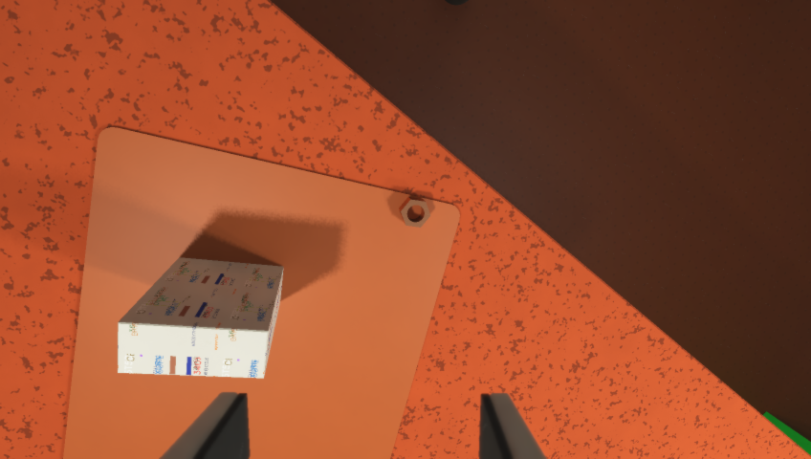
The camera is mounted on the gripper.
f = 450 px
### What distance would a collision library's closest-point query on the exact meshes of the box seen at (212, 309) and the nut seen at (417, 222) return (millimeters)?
123

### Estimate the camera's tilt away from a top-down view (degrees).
18

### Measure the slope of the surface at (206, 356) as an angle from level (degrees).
0

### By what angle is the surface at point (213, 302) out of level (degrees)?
90

